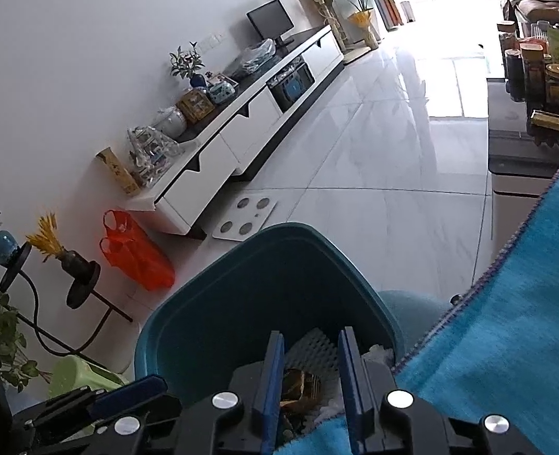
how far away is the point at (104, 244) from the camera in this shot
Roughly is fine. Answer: 1.4 meters
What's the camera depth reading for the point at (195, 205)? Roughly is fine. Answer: 1.6 meters
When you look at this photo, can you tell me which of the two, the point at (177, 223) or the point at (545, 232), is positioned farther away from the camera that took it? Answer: The point at (177, 223)
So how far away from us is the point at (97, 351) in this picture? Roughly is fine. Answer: 1.4 meters
